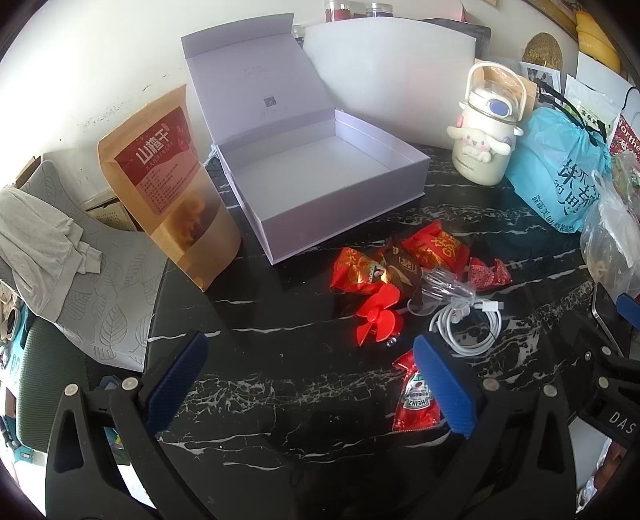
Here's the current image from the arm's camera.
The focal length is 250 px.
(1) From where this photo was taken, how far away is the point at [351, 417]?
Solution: 0.156 m
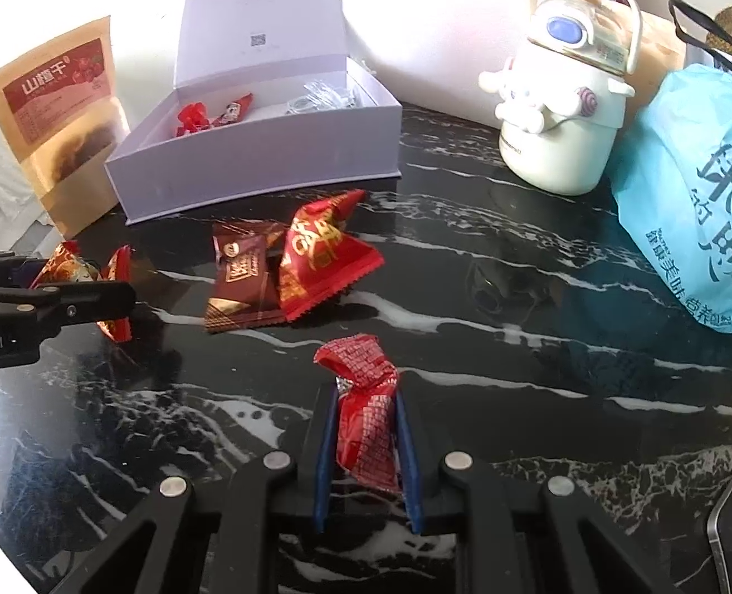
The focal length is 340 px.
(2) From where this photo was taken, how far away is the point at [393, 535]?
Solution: 0.102 m
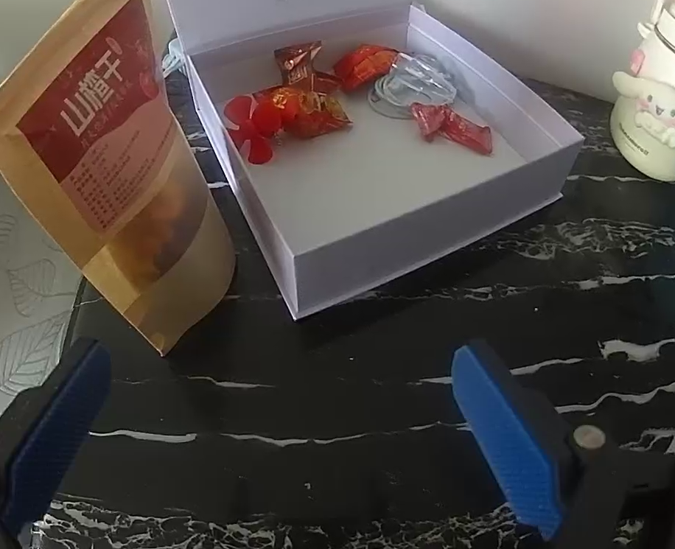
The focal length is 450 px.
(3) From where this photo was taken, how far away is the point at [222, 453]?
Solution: 0.216 m
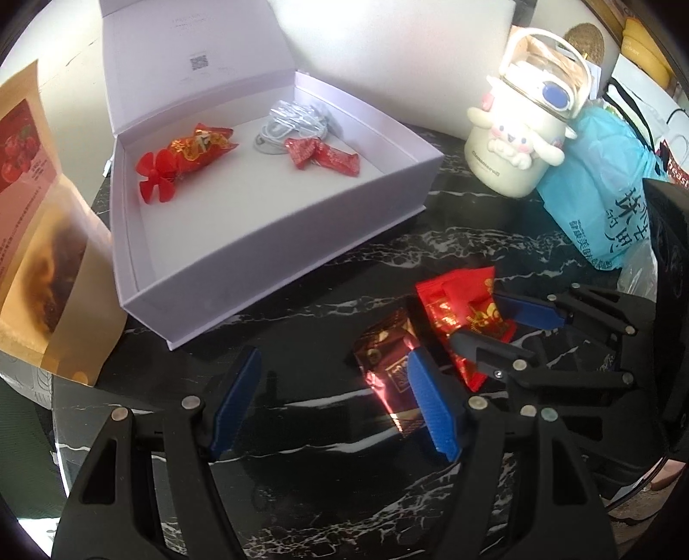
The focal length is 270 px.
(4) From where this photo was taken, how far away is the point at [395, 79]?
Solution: 0.251 m
